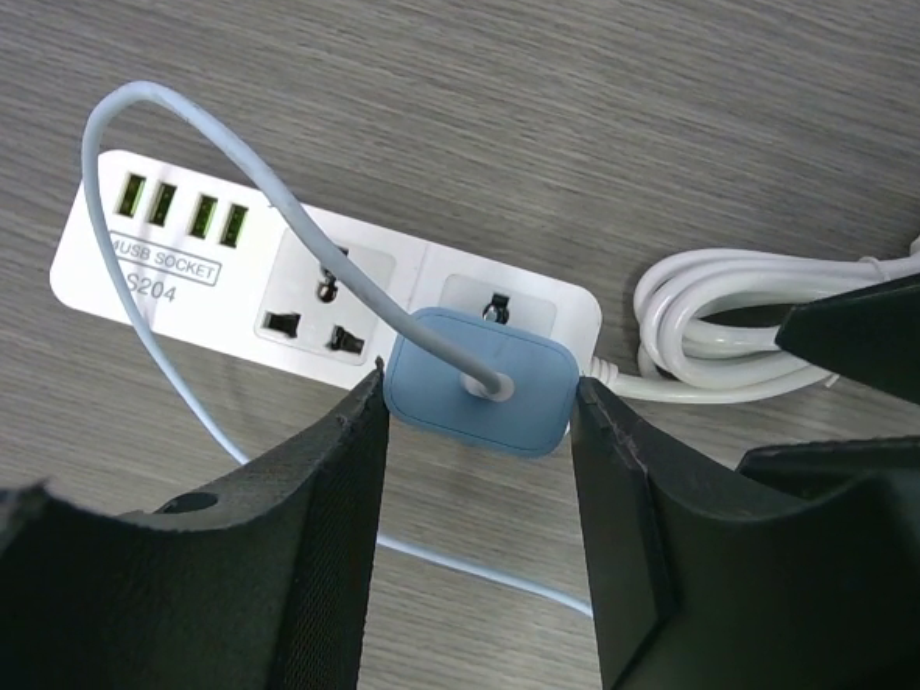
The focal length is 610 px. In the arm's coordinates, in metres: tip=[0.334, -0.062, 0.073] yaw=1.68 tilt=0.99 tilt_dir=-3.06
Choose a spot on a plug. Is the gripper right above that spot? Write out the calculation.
Plug: pixel (523, 421)
Spot straight below the gripper: (485, 394)
Gap right in the image ≈ 0.008 m
Gap up in the image ≈ -0.006 m
Image right, in the arm's axes = (cos(yaw), sin(yaw)) = (cos(1.68), sin(1.68)) = (-0.109, 0.994)
Image up, in the arm's axes = (-sin(yaw), cos(yaw)) = (-0.994, -0.109)
Move = gap right × image right + gap up × image up = 0.008 × (-0.109, 0.994) + (-0.006) × (-0.994, -0.109) = (0.005, 0.009) m
Goal = tip + move = (0.334, -0.062) + (0.005, 0.009) = (0.339, -0.053) m
Length of the move = √(0.005² + 0.009²) = 0.010 m
Lined up (within 0.02 m)? 0.010 < 0.02, so yes
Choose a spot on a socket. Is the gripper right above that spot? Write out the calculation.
Socket: pixel (223, 281)
Spot straight below the gripper: (485, 394)
Gap right in the image ≈ -0.085 m
Gap up in the image ≈ 0.036 m
Image right, in the arm's axes = (cos(yaw), sin(yaw)) = (cos(1.68), sin(1.68)) = (-0.109, 0.994)
Image up, in the arm's axes = (-sin(yaw), cos(yaw)) = (-0.994, -0.109)
Move = gap right × image right + gap up × image up = -0.085 × (-0.109, 0.994) + 0.036 × (-0.994, -0.109) = (-0.027, -0.088) m
Goal = tip + move = (0.334, -0.062) + (-0.027, -0.088) = (0.307, -0.150) m
Length of the move = √((-0.027)² + (-0.088)²) = 0.092 m
Lined up (within 0.02 m)? 0.092 ≥ 0.02, so no
